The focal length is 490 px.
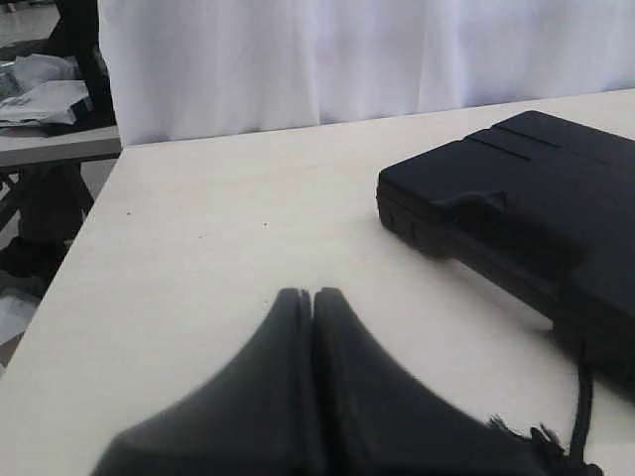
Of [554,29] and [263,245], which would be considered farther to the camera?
[554,29]

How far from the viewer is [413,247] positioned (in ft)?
1.430

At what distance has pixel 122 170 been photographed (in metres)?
0.616

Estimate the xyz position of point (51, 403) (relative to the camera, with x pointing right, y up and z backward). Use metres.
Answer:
(-0.177, -0.125, -0.330)

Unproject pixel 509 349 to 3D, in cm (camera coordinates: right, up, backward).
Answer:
(13.1, -9.0, -33.3)

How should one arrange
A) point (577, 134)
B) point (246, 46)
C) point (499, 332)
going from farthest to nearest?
point (246, 46)
point (577, 134)
point (499, 332)

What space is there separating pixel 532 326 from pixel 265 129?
1.445 feet

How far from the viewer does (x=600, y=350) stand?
0.285 metres

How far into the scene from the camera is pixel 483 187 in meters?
0.396

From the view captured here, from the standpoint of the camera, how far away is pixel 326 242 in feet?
1.485

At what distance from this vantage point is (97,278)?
1.439 feet

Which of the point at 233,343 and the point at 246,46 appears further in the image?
the point at 246,46

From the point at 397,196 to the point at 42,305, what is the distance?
0.313 meters

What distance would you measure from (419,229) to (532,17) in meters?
0.393

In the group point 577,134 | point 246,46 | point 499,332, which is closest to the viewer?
point 499,332

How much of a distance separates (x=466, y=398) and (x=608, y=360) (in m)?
0.083

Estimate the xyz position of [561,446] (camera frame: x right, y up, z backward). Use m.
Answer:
(0.136, -0.128, -0.274)

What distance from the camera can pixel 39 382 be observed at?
13.61 inches

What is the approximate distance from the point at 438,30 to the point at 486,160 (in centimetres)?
26.5

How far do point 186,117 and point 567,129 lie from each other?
45.4 centimetres

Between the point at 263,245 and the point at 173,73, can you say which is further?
the point at 173,73

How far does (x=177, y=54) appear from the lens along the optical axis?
604 millimetres

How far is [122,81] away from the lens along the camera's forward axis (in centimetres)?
61.9
